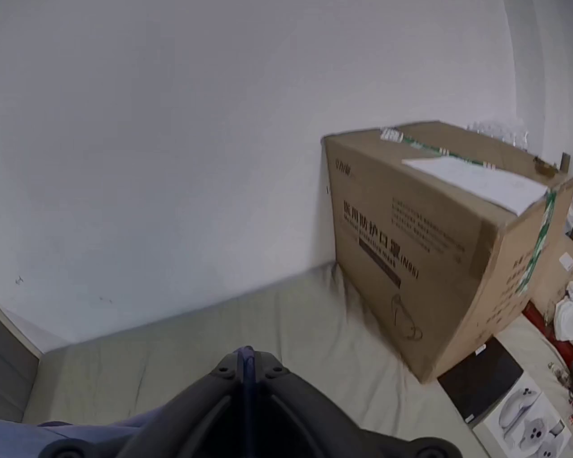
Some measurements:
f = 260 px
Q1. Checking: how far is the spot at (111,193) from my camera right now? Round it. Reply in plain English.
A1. Looking through the camera, the spot at (111,193) is about 0.64 m away.

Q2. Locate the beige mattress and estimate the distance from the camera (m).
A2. (189,348), 0.76 m

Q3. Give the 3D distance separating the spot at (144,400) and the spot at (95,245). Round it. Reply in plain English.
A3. Taking depth into account, the spot at (144,400) and the spot at (95,245) are 0.54 m apart.

